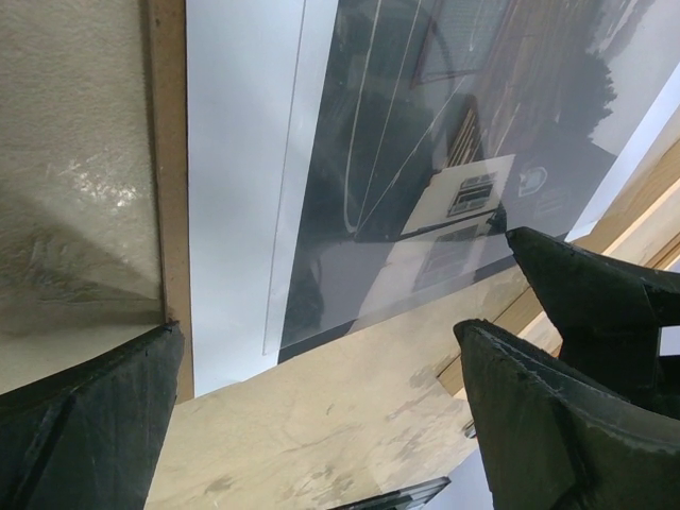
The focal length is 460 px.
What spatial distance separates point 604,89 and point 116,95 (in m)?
0.211

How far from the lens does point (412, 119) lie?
0.152m

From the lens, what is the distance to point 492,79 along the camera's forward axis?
0.161 meters

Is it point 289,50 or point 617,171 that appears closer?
point 289,50

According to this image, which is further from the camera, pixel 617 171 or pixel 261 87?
pixel 617 171

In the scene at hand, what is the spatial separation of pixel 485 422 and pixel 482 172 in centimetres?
11.3

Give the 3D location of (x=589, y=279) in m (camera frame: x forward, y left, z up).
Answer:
(0.232, -0.128, -0.013)

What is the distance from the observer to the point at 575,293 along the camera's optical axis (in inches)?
9.47

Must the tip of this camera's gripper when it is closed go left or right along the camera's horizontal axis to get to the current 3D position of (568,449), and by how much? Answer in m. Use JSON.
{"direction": "right", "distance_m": 0.045}

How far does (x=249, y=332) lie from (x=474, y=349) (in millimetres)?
88

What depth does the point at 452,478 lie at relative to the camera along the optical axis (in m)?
0.907

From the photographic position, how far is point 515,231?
24.1 centimetres

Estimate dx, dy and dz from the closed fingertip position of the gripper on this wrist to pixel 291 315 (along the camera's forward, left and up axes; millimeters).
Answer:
(39, 14, 1)

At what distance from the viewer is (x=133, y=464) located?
0.112 meters

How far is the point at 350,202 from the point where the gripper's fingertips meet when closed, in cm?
4.7

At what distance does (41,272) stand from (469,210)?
168 mm

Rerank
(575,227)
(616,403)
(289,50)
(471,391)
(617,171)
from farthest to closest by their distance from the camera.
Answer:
(575,227)
(617,171)
(471,391)
(289,50)
(616,403)

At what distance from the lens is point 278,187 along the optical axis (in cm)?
13.8

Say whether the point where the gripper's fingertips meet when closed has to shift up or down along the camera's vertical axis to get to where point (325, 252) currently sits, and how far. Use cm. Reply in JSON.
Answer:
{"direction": "up", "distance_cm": 2.7}

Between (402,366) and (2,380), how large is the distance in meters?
0.231

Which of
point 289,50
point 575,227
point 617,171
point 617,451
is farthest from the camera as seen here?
point 575,227

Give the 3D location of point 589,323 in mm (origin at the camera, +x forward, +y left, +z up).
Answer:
(246, -137, -38)

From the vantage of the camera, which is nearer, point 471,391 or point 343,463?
point 471,391

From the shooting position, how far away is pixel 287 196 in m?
0.143

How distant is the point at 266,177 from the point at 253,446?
0.185 metres

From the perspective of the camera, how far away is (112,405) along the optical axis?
10.1cm

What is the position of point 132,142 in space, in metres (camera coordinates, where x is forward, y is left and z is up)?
(0.108, 0.049, 0.026)
